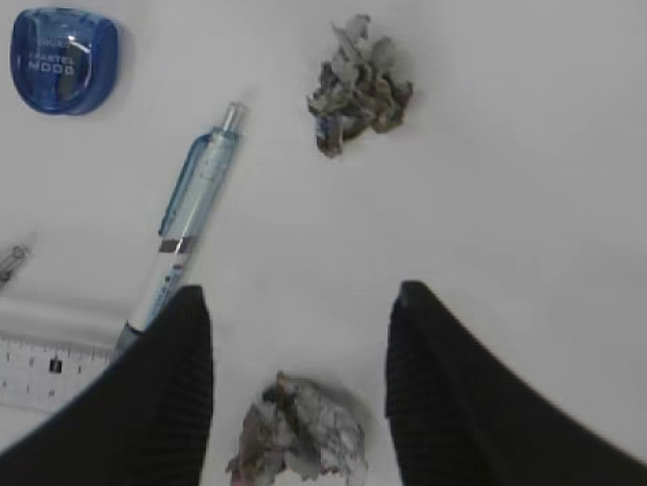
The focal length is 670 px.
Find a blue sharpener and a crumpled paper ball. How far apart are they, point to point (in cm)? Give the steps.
Blue sharpener: at (64, 62), depth ≈ 25.0 cm
Crumpled paper ball: at (296, 455), depth ≈ 24.3 cm
Difference across the image ≈ 16.7 cm
Depth difference = 25.0 - 24.3 = 0.7 cm
Distance = √(difference across the image² + depth difference²) = √(16.7² + 0.7²) = 16.7 cm
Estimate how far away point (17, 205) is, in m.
0.275
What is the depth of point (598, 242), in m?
0.243
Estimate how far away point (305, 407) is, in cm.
25.1
